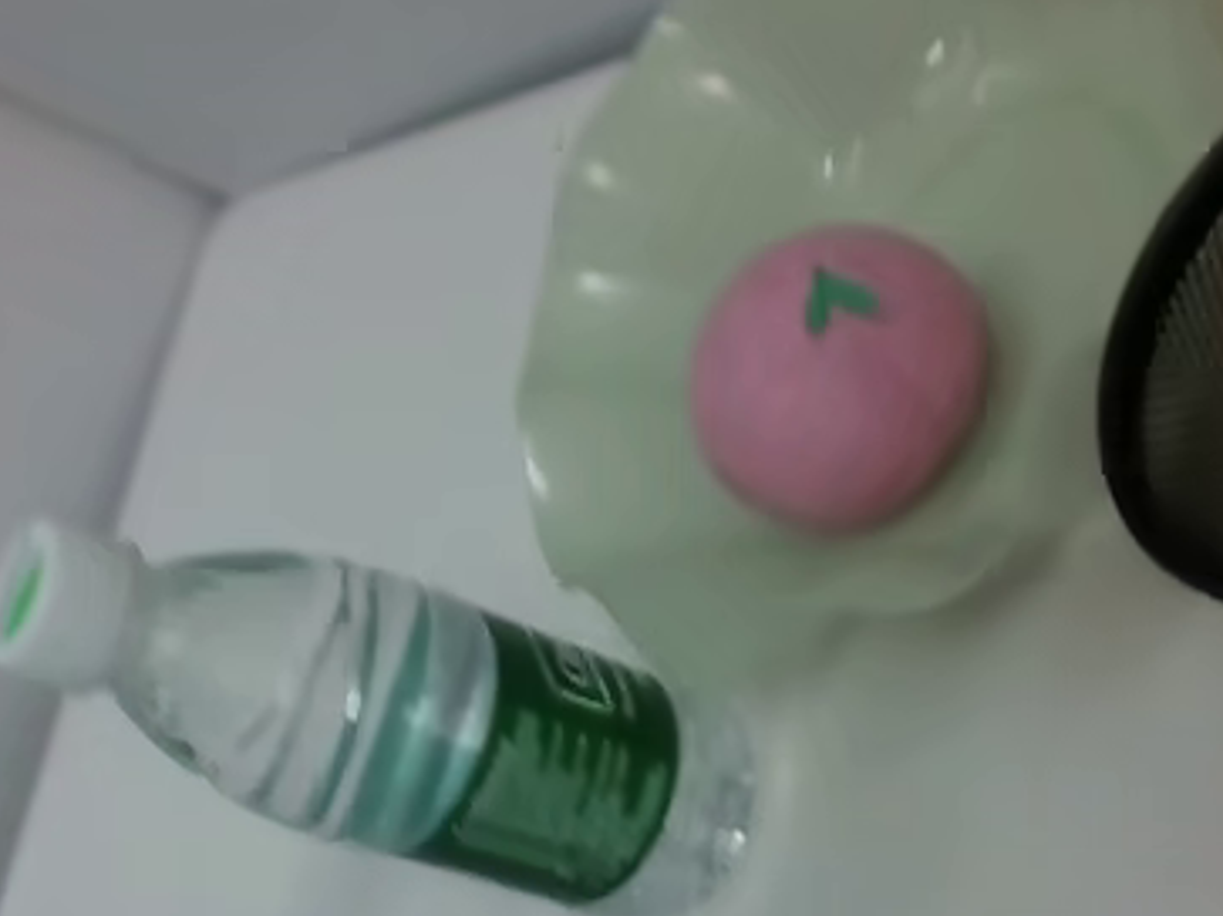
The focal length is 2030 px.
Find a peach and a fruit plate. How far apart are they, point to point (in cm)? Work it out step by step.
Peach: pixel (840, 378), depth: about 42.7 cm
Fruit plate: pixel (968, 139), depth: about 48.5 cm
Offset across the image: about 7.6 cm
Depth offset = 48.5 - 42.7 = 5.8 cm
Distance = sqrt(offset across the image^2 + depth offset^2) = sqrt(7.6^2 + 5.8^2) = 9.6 cm
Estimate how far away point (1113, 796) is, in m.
0.40
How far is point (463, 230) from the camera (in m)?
0.68
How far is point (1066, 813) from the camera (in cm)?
40.7
